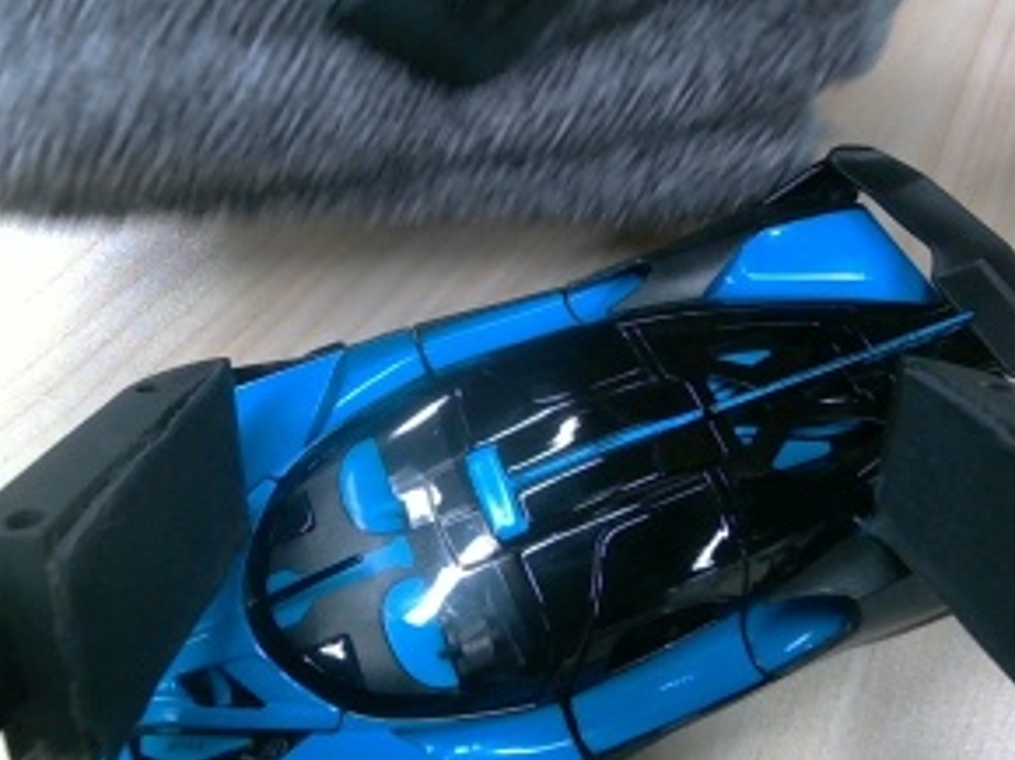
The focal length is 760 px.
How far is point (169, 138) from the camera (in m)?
0.10
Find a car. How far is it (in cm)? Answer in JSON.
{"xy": [561, 551], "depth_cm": 8.8}
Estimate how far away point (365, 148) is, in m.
0.11
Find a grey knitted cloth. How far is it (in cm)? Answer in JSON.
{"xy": [145, 82], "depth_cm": 10.0}
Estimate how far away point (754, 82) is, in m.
0.12
